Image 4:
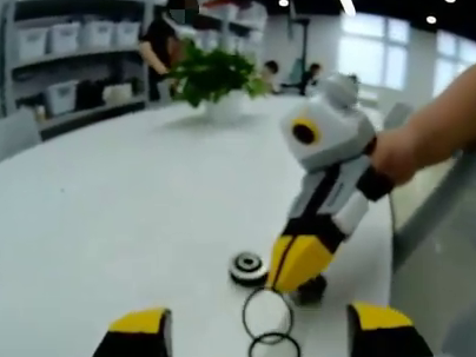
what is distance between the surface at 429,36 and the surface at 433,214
~5456 mm
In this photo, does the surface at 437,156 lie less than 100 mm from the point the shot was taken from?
no
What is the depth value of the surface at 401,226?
~318 mm
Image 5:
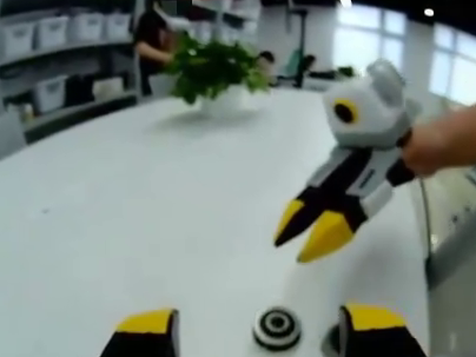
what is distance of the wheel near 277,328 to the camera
~181 mm
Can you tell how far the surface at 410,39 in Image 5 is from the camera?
~3469 mm
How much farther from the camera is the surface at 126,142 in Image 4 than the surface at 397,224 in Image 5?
405 mm
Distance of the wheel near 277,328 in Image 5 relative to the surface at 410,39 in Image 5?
~5471 mm
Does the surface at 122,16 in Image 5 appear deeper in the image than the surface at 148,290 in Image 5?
yes
